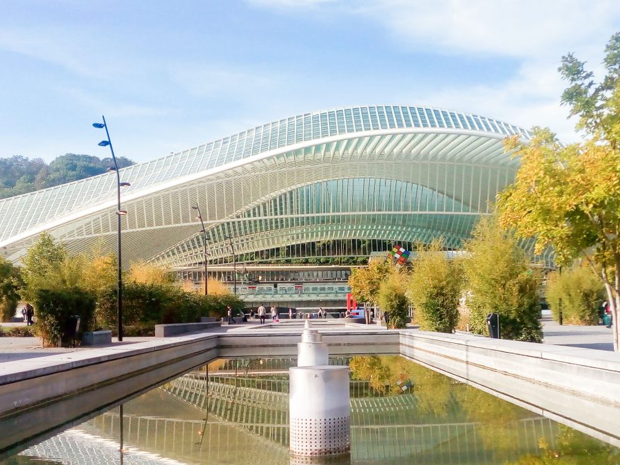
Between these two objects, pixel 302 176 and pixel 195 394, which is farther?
pixel 302 176

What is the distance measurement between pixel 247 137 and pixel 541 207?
2106 inches

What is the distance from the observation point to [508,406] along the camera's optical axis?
1219 cm

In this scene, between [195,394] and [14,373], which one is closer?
[14,373]

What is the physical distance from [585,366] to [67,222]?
5454cm

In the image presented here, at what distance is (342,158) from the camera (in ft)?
214

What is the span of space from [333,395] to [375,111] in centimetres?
6055

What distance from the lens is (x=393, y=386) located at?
15516mm

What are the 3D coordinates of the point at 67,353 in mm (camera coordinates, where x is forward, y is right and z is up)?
(19465, -6772, -3372)

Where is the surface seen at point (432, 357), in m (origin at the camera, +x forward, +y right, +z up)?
(23.71, 4.20, -4.28)

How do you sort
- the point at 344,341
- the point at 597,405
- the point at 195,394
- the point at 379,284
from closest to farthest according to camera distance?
the point at 597,405 < the point at 195,394 < the point at 344,341 < the point at 379,284

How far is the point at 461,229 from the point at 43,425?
71228mm

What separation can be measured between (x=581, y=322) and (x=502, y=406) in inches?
1247

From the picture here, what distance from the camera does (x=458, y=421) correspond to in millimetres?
10807

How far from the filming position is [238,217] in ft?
245

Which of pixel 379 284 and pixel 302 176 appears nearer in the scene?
pixel 379 284

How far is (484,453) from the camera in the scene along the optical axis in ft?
27.9

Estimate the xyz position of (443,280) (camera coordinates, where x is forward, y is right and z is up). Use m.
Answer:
(30.08, 5.83, -2.07)

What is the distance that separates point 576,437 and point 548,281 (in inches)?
1540

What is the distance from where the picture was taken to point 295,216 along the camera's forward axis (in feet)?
250

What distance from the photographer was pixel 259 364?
22.5 metres

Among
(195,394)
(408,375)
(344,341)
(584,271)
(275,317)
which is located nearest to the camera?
(195,394)

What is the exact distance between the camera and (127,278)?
1401 inches
